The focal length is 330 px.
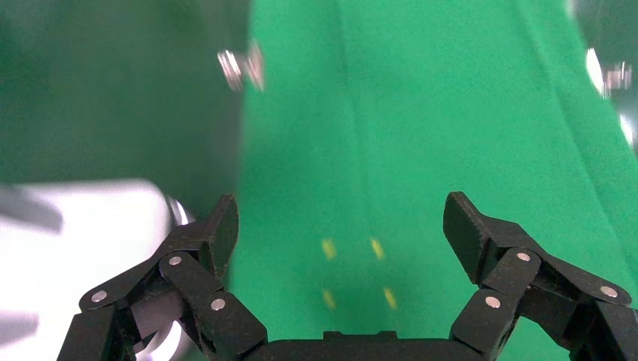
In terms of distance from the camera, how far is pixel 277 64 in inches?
20.45

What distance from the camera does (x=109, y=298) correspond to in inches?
3.40

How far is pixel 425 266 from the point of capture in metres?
0.401

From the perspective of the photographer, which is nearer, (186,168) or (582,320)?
(582,320)

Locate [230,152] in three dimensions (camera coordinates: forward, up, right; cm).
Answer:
(47.0, 4.6, -13.0)

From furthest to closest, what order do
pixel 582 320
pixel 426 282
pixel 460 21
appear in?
pixel 460 21, pixel 426 282, pixel 582 320

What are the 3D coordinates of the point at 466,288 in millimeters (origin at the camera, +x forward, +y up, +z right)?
(390, -125, 173)

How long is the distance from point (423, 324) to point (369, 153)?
22.7 centimetres

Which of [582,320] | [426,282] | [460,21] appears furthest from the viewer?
[460,21]

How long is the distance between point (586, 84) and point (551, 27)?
0.119 metres

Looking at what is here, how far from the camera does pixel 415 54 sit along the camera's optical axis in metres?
0.522

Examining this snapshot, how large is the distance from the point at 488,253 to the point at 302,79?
1.458 ft

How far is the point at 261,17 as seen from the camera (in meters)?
0.553

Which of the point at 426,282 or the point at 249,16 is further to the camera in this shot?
the point at 249,16

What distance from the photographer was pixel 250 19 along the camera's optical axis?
21.78 inches

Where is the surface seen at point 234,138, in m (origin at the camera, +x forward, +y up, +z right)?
(0.479, 0.067, -0.127)

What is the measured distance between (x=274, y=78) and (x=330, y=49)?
0.104m

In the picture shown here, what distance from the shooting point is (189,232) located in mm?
116

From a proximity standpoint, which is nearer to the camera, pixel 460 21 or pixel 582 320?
pixel 582 320

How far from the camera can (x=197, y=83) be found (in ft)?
1.698

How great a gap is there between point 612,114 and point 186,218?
0.616m

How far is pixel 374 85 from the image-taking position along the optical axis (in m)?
0.502

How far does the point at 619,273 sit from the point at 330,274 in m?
0.346
